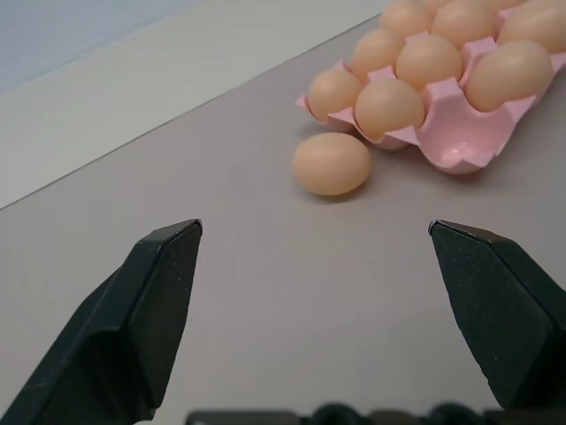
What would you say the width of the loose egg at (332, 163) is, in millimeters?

Looks like 50 mm.

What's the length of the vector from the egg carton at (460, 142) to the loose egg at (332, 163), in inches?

The distance is about 3.2 in.

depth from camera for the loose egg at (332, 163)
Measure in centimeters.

The loose egg at (332, 163) sits about 21.0 cm away.

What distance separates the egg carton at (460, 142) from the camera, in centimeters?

Close to 21.3 cm.

